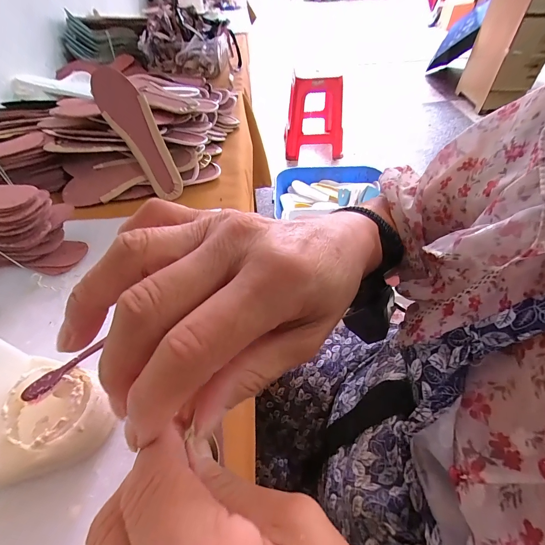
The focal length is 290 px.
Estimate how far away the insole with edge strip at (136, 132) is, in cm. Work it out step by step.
Edges: (96, 68), (182, 193)
True size ~ 25.6 cm
Size in the image = sqrt((182 - 96)**2 + (193 - 68)**2) = 152 px
Depth = focal length * true size / size in the image = 290 * 25.6 / 152 = 48.8 cm
